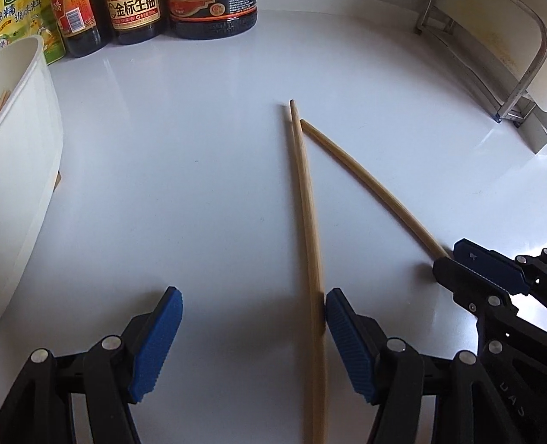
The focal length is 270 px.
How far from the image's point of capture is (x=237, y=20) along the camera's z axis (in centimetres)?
21.4

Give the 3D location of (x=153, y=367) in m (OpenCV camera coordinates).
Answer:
(-0.039, 0.049, 0.073)

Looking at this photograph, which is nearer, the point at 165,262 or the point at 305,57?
the point at 165,262

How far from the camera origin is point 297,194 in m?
0.151

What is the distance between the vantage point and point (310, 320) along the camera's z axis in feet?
0.401

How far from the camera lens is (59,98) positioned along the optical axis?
177 millimetres

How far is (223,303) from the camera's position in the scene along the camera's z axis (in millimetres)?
121

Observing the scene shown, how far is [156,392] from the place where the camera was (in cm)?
9.8

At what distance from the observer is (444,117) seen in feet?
0.685

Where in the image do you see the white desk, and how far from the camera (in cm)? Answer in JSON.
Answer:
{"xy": [177, 159], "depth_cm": 15.4}

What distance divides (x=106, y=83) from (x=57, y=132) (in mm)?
94

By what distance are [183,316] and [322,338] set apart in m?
0.068

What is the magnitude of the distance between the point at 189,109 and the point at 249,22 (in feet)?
0.493

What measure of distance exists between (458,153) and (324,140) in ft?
0.442

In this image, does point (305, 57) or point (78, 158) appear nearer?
point (78, 158)

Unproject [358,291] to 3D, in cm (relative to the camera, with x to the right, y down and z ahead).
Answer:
(4.5, 3.6, 13.0)

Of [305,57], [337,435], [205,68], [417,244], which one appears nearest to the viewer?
[337,435]

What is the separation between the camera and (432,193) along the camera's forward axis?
164 mm
